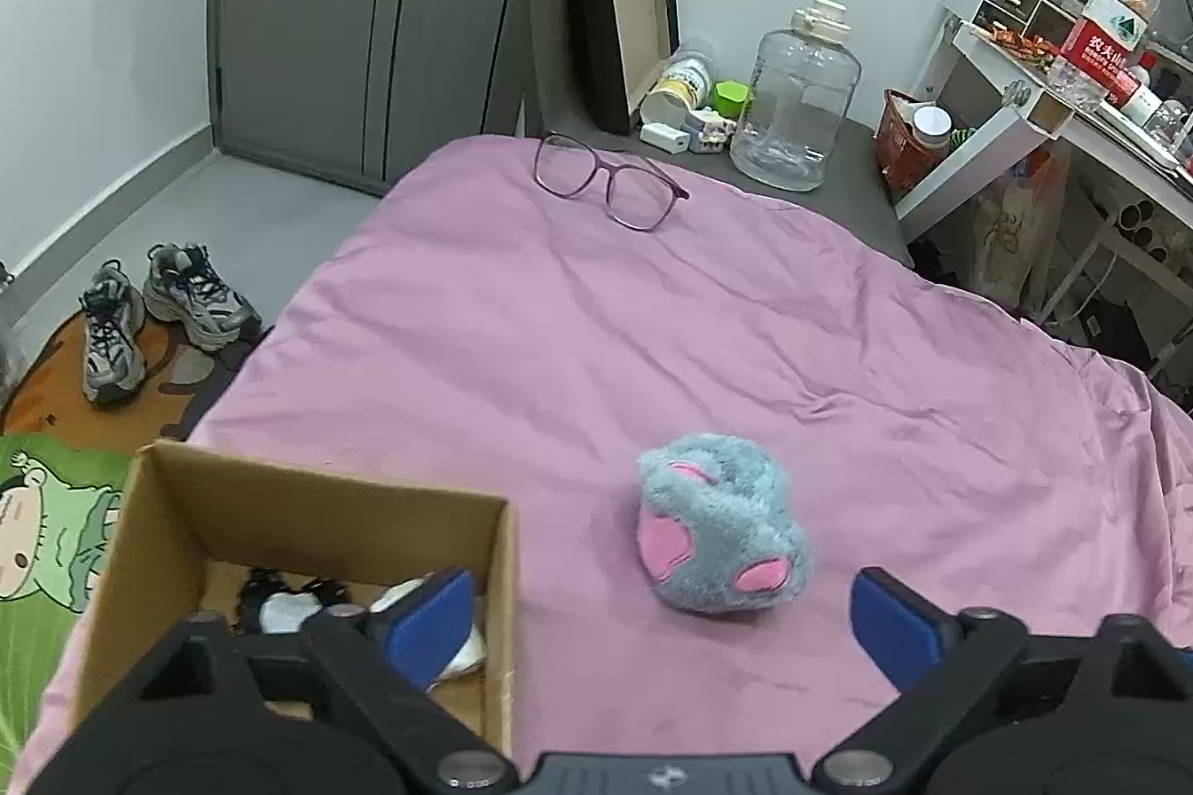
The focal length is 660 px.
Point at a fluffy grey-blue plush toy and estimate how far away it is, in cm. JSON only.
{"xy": [724, 545], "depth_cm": 29.6}
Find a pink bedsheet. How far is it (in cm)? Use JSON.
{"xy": [492, 336], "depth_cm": 40.8}
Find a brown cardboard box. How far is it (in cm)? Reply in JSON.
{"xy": [201, 516], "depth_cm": 23.1}
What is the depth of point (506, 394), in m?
0.385
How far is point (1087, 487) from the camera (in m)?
0.467
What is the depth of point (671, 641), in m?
0.313
